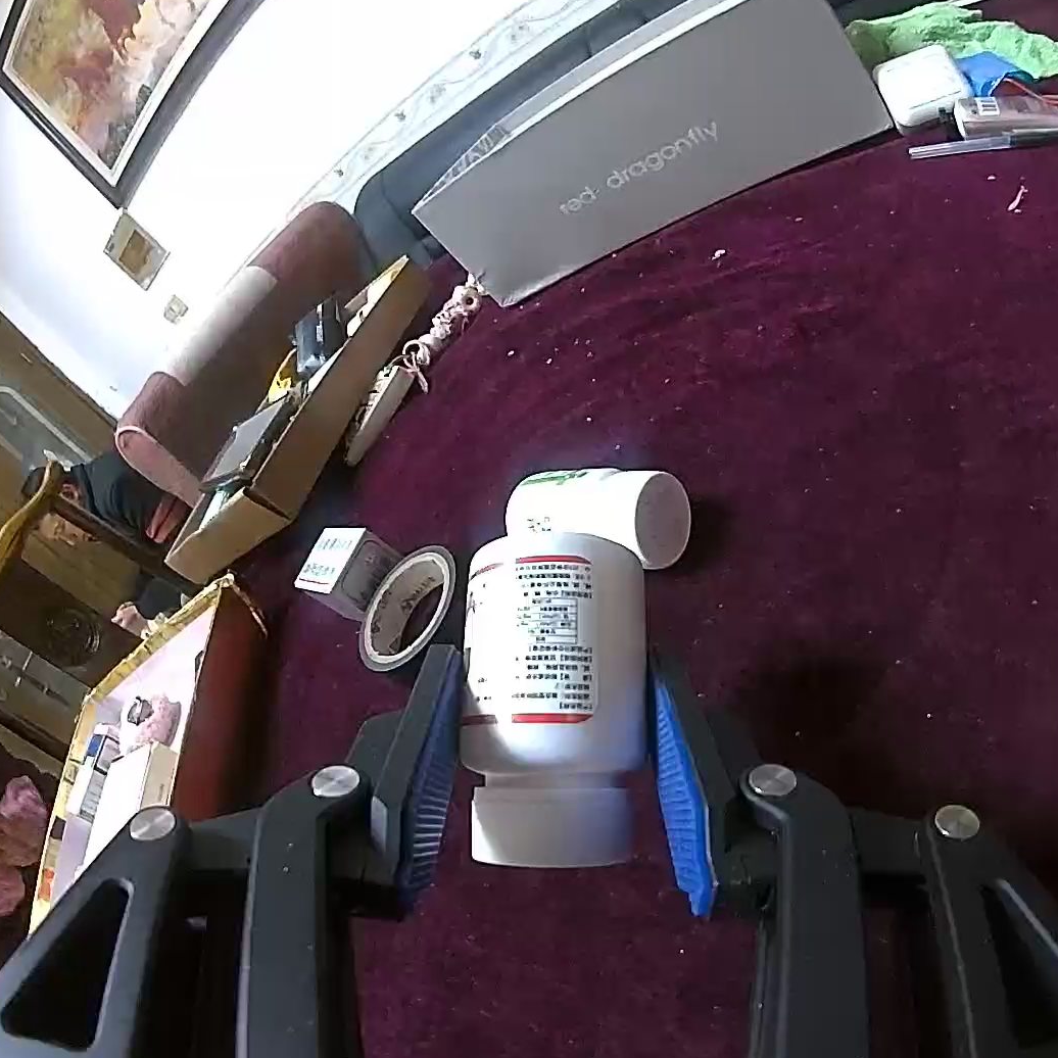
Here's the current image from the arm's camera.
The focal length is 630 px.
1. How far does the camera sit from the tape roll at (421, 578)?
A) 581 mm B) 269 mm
B
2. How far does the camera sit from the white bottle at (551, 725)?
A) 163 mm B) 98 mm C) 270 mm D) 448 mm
B
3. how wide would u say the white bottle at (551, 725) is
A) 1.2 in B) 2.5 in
A
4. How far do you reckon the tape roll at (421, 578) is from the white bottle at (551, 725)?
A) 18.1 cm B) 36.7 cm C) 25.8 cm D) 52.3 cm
A
